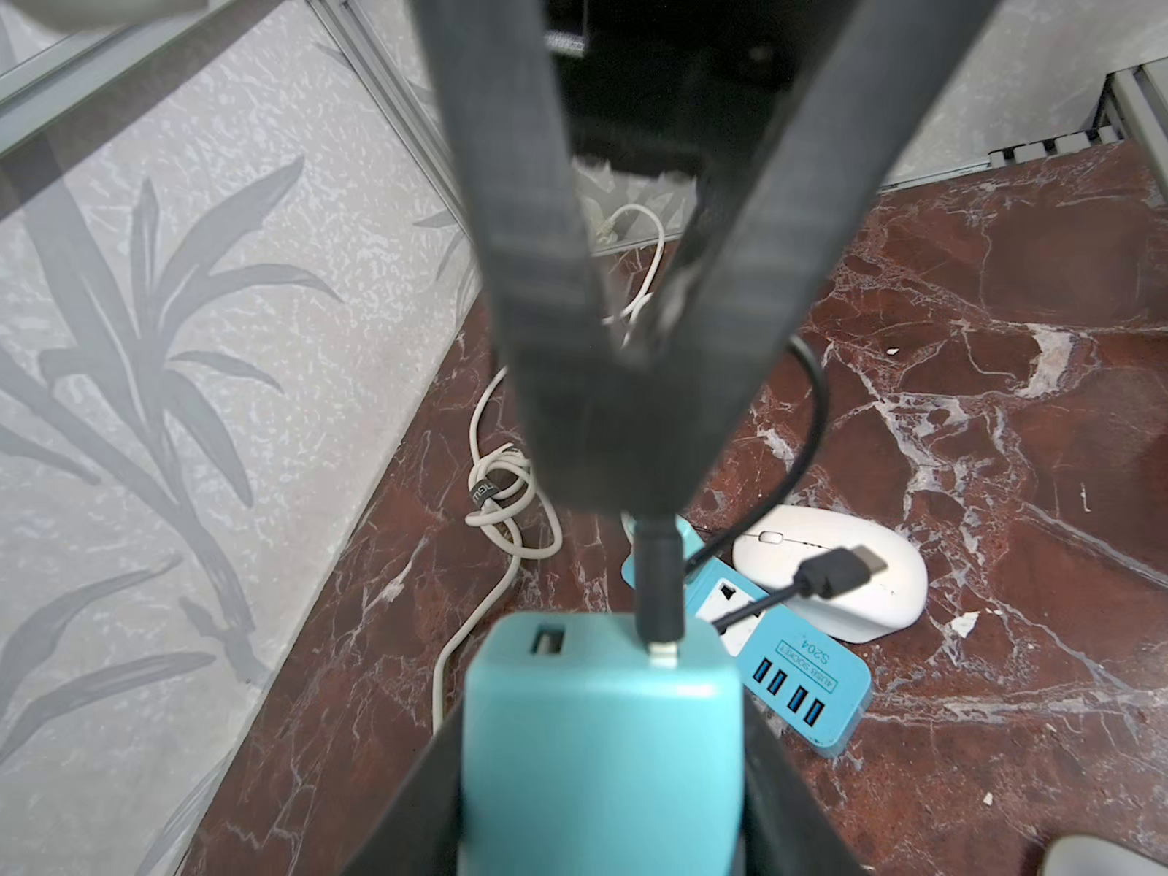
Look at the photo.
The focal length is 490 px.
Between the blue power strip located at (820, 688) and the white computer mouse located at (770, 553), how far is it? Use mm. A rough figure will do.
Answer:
76 millimetres
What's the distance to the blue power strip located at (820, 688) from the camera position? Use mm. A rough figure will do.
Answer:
264 millimetres
